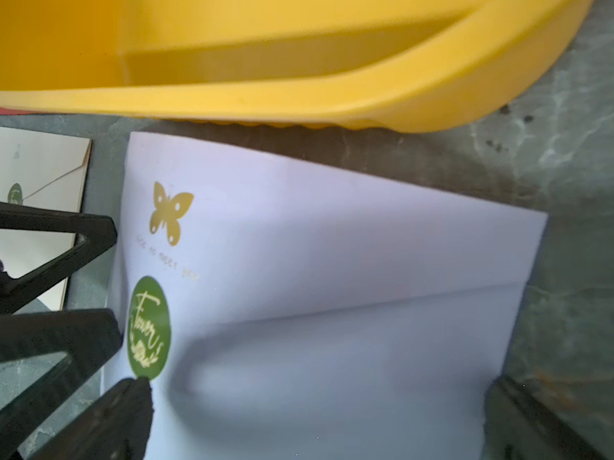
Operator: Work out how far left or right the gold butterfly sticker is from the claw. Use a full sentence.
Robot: The lateral move that lines the hand up with the gold butterfly sticker is 5 centimetres to the left.
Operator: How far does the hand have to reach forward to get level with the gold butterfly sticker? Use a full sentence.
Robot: Only counting the approach direction, the gold butterfly sticker is forward of the fingertip plane by 5 centimetres.
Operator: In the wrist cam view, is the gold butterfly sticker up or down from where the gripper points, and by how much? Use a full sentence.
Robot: In the wrist view, the vertical jog that puts the tool tip in line with the gold butterfly sticker is 3 centimetres up.
